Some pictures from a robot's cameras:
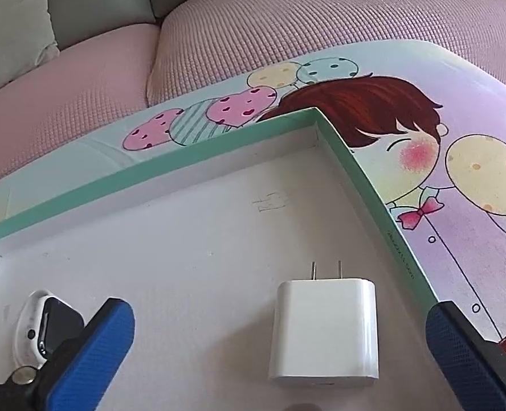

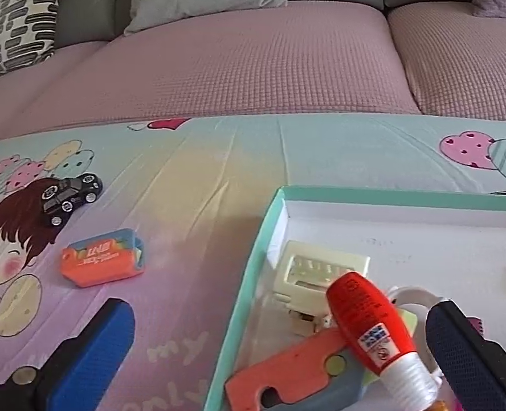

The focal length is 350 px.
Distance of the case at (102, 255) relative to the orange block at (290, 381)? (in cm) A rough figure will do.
17
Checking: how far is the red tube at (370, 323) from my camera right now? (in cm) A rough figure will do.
14
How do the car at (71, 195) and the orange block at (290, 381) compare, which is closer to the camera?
orange block
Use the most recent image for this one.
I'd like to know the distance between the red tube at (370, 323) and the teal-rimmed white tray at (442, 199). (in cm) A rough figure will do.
12
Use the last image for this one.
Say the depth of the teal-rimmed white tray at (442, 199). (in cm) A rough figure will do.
21
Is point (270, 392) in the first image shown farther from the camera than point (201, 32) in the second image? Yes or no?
No.
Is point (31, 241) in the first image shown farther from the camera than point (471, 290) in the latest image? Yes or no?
Yes.
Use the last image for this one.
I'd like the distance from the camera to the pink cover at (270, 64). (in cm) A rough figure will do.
49
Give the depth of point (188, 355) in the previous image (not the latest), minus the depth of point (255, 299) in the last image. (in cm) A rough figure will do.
-5
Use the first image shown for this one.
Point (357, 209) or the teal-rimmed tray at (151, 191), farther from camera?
teal-rimmed tray at (151, 191)
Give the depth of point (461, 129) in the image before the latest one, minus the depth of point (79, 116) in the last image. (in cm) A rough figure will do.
-30
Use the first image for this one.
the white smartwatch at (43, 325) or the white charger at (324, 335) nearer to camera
white charger
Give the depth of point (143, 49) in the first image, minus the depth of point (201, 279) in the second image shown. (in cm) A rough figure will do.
38
